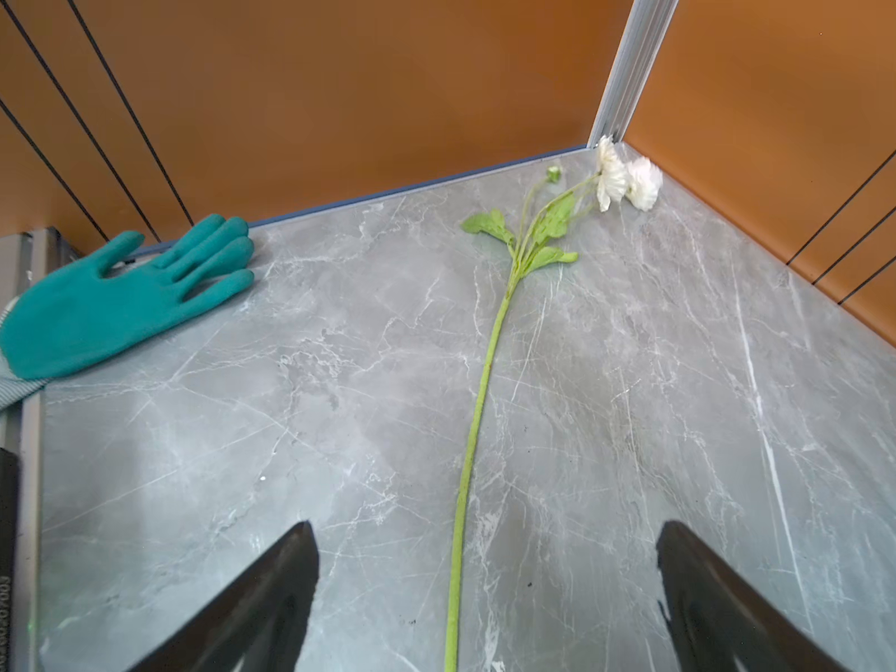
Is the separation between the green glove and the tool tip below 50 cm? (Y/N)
Y.
